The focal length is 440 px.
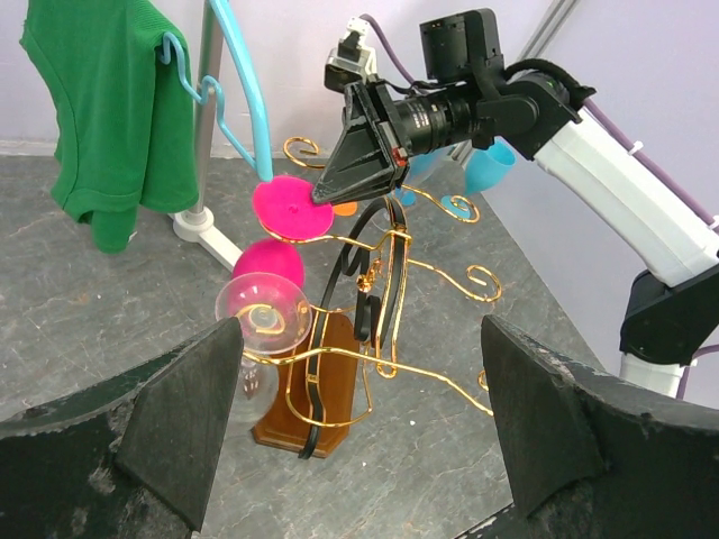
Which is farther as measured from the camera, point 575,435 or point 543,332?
point 543,332

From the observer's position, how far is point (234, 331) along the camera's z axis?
14.0cm

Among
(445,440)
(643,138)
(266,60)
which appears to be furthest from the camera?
(643,138)

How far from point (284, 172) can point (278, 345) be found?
589 mm

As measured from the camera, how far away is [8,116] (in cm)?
60.9

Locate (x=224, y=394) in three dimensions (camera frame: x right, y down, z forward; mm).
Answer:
(-42, 37, 129)

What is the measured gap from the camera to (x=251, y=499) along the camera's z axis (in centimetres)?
49.1

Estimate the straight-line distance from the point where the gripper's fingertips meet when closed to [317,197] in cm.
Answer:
27.5

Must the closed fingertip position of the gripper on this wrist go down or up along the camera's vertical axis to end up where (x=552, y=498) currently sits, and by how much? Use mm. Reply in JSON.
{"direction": "down", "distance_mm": 30}

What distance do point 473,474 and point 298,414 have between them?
0.876 feet

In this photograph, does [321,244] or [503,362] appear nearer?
[503,362]

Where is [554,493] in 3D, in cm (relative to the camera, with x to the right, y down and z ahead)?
(4.0, 4.8, 9.2)

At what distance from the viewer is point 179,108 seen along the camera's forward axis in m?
0.369

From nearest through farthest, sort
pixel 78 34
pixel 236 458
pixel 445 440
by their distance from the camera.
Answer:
pixel 78 34, pixel 236 458, pixel 445 440

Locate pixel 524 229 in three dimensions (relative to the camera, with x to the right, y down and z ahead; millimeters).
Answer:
(366, -91, 1017)

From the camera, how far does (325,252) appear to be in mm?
755

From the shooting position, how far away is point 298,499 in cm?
50.9

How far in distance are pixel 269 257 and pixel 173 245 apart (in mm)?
306

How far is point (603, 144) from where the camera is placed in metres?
0.377

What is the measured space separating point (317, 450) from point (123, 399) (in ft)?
1.647

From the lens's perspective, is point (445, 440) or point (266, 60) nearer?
point (445, 440)

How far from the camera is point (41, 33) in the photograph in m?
0.372

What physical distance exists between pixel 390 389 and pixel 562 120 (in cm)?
42.9

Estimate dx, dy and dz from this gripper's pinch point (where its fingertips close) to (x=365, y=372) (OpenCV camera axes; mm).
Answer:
(1, 130, 486)

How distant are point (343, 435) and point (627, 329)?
13.95 inches

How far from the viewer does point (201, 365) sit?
0.112 m

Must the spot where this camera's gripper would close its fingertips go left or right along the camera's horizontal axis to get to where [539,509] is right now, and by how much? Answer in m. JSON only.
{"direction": "right", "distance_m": 0.042}
